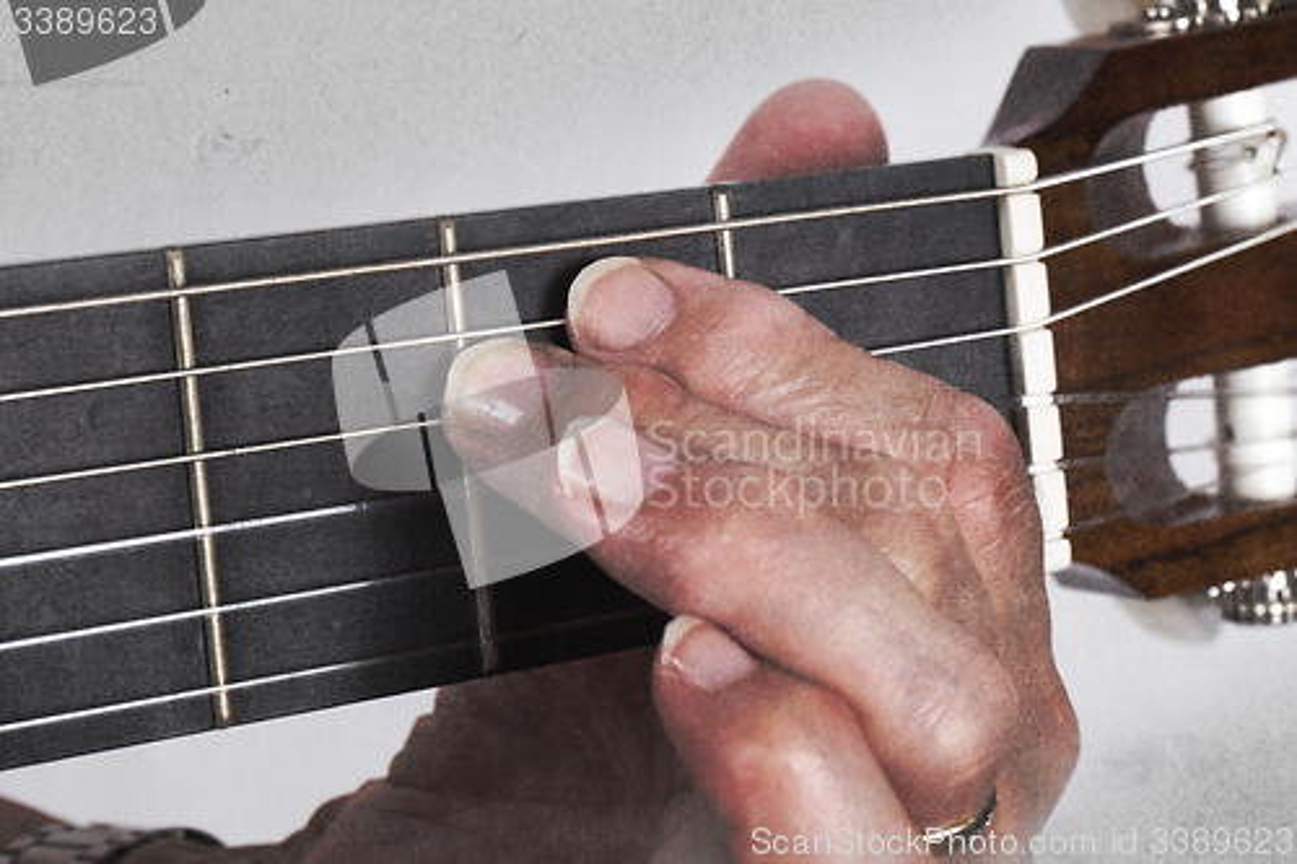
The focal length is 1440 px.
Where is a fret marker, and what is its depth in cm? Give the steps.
Position in the image: (198, 494)
Edge pixels: (172, 250), (224, 722)
Apparent size = sqrt((224 - 172)^2 + (722 - 250)^2) = 475 px
Actual size: about 5.4 cm
Depth = focal length * actual size / apparent size = 1440 * 5.4 / 475 = 16.4 cm
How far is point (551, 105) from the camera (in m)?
0.214
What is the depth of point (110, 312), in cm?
15.9
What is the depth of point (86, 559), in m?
0.160
